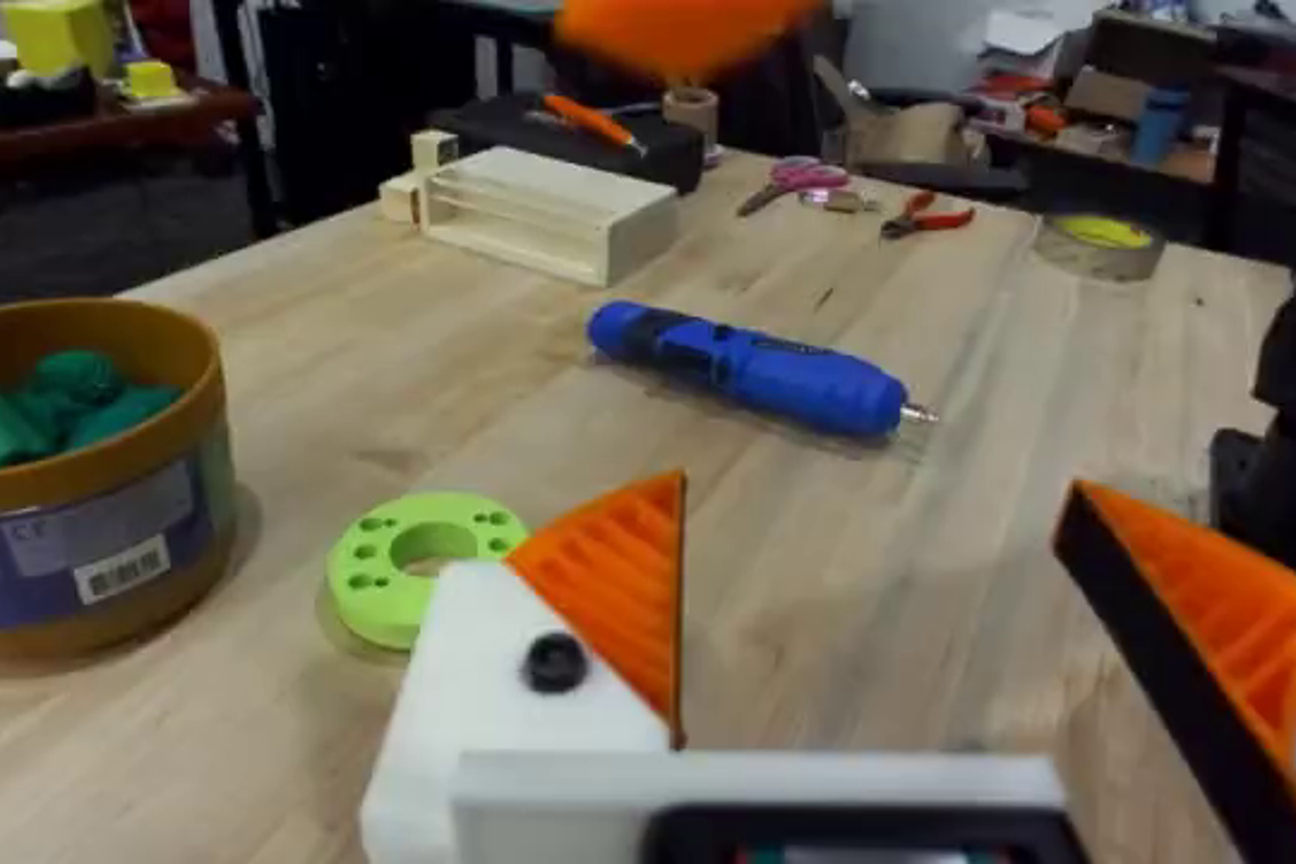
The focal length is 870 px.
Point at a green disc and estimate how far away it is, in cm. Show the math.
Pixel: (426, 529)
Edges: (344, 622), (475, 496)
Apparent size = sqrt((475 - 344)^2 + (622 - 496)^2) = 182 px
Physical size: about 8.5 cm
Distance from the camera = focal length * physical size / apparent size = 870 * 8.5 / 182 = 40.6 cm
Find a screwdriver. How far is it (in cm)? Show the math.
Pixel: (817, 385)
Edges: (589, 329), (936, 418)
Apparent size = sqrt((936 - 589)^2 + (418 - 329)^2) = 358 px
Physical size: about 22.5 cm
Distance from the camera = focal length * physical size / apparent size = 870 * 22.5 / 358 = 54.7 cm
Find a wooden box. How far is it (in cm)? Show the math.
Pixel: (577, 219)
Edges: (420, 185), (668, 244)
Apparent size = sqrt((668 - 420)^2 + (244 - 185)^2) = 255 px
Physical size: about 21.5 cm
Distance from the camera = focal length * physical size / apparent size = 870 * 21.5 / 255 = 73.4 cm
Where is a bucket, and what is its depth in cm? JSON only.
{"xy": [63, 548], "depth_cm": 31.0}
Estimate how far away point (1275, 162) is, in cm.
138.4
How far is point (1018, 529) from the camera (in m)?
0.46
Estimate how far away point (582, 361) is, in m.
0.58
